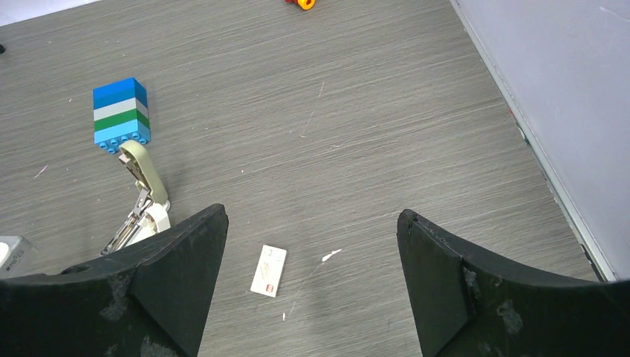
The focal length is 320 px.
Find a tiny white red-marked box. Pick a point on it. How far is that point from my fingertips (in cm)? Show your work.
Where the fingertips would meet: pixel (310, 216), depth: about 14.9 cm
Tiny white red-marked box: pixel (267, 274), depth: about 37.3 cm
Forward = object depth - fingertip depth = 37.3 - 14.9 = 22.4 cm
Right of the fingertips: about -5.4 cm
Down from the fingertips: about 9.4 cm
Distance = sqrt(forward^2 + right^2 + down^2) = sqrt(22.4^2 + (-5.4)^2 + 9.4^2) = 24.9 cm
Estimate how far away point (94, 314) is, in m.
0.06
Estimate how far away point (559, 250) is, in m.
0.37
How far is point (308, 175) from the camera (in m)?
0.43
